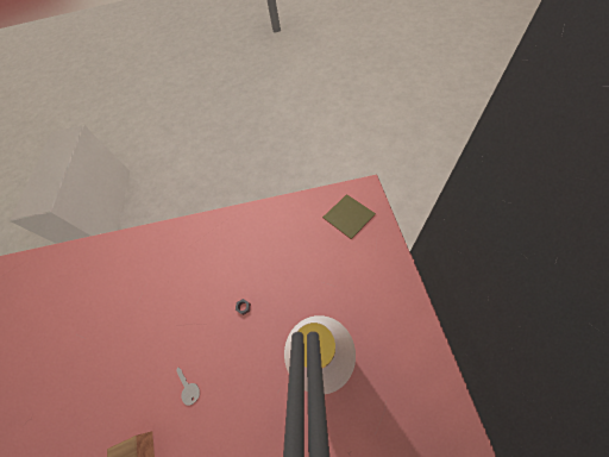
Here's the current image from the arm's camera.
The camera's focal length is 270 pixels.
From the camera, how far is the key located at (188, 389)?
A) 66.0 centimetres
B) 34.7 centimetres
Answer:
B
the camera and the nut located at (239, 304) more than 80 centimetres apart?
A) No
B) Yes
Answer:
A
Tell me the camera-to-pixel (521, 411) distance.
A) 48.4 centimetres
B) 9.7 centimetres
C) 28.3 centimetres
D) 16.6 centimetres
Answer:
A
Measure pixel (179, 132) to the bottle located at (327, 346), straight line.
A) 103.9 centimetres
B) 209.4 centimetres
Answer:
B
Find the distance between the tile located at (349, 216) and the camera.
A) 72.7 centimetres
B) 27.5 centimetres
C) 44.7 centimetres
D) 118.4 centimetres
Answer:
C
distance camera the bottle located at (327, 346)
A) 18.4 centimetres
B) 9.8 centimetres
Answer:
A
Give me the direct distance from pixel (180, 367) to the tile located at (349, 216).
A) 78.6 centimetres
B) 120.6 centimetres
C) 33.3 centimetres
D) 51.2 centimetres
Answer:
C
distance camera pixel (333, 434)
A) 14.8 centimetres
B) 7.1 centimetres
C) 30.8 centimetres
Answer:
C
